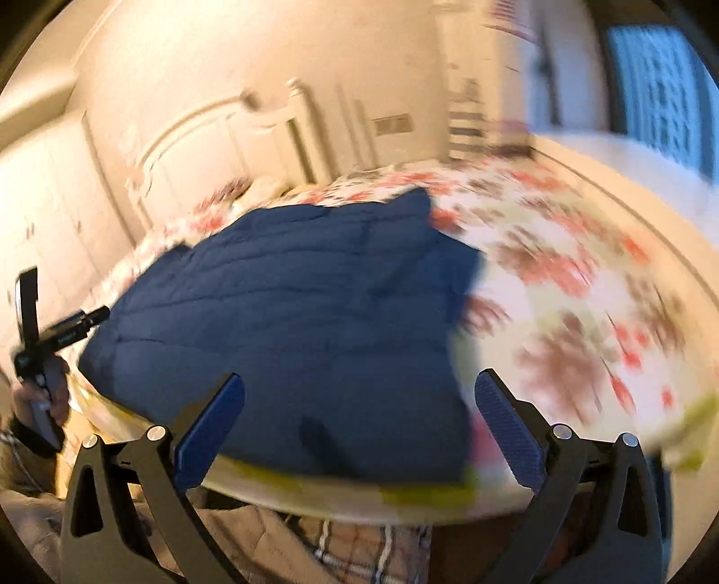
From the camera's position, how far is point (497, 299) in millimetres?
211

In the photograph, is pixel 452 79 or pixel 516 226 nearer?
pixel 516 226

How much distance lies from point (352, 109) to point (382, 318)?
4.100 ft

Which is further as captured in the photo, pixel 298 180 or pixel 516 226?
pixel 298 180

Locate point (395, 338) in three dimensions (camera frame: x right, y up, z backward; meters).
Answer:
(0.022, -0.029, -0.184)

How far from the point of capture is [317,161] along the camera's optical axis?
1.234 metres

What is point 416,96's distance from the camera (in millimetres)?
1000

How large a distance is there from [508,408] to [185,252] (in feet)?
1.770

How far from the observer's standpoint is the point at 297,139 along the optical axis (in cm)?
118.3

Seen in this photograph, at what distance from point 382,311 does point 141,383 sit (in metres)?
0.233

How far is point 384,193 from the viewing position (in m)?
0.486

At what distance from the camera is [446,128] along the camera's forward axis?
107.2 cm

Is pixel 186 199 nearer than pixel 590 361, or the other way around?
pixel 590 361

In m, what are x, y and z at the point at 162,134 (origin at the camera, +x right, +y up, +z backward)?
(-1.242, 0.996, -1.157)

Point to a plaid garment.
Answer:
(360,544)

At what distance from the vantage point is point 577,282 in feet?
0.646

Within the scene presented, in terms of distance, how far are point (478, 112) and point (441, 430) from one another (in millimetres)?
998

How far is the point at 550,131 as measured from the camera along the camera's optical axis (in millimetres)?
478
